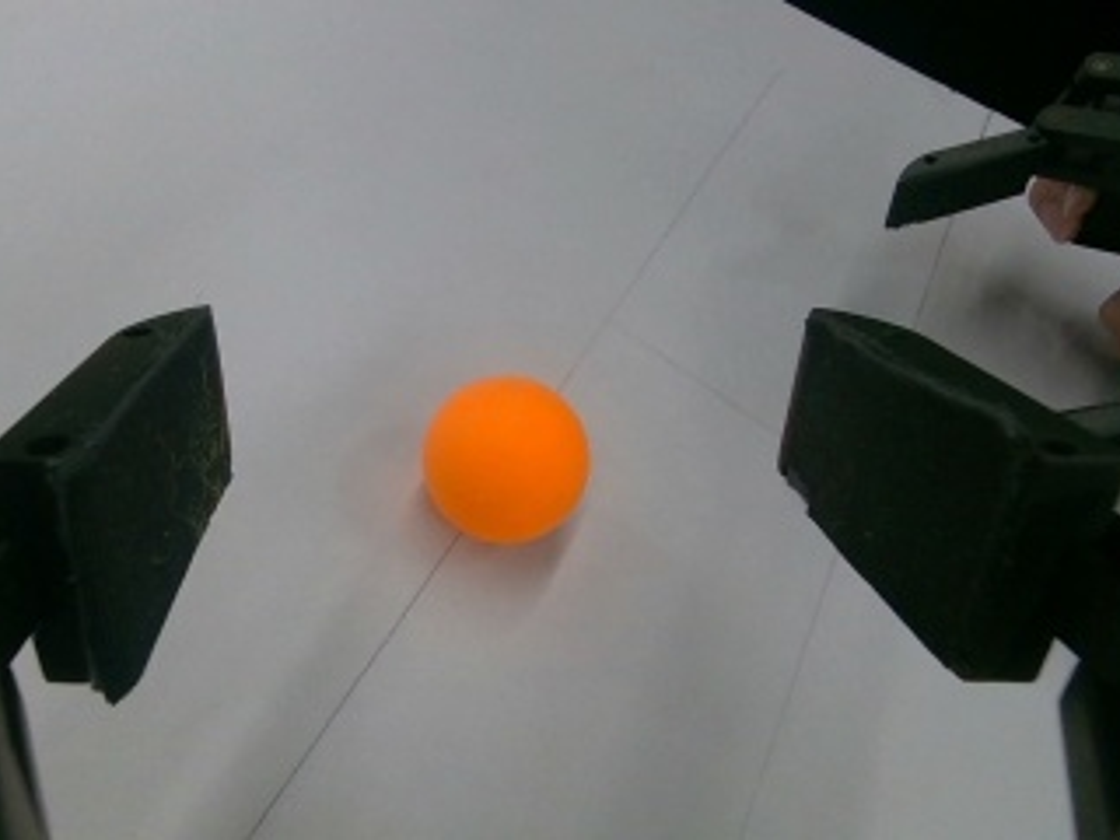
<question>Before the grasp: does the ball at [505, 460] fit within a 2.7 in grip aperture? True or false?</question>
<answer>True</answer>
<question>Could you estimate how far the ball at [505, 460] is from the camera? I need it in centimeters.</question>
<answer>16.7 cm</answer>
